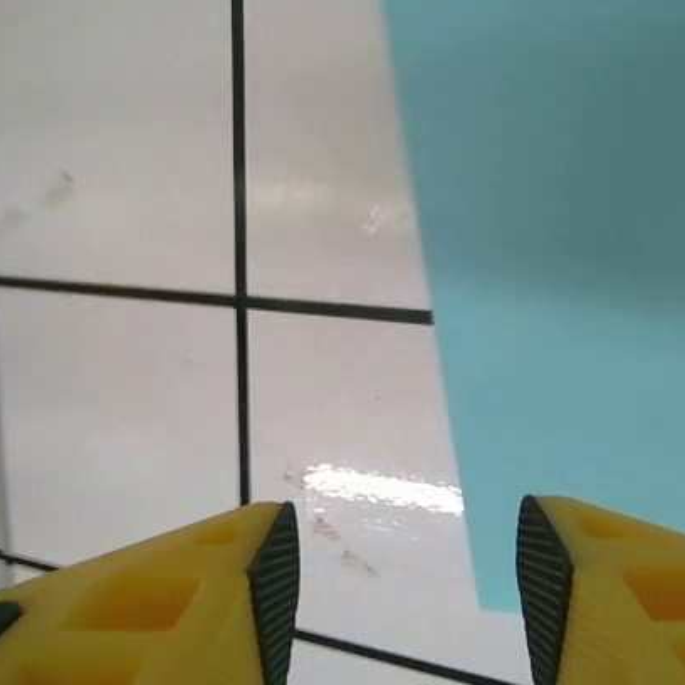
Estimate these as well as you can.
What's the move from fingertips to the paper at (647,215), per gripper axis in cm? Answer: 5.5 to the right; 2.0 up; 7.4 forward
